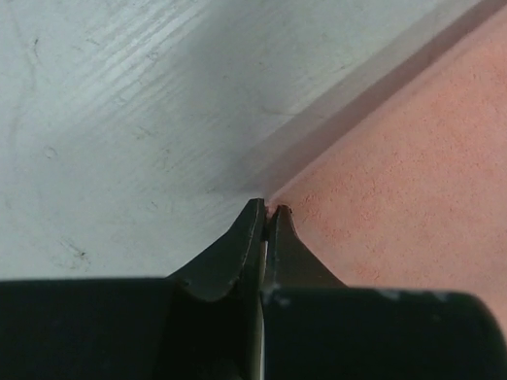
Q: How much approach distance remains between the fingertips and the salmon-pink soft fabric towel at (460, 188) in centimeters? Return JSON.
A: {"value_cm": 2}
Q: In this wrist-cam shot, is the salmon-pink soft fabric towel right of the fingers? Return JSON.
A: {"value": true}
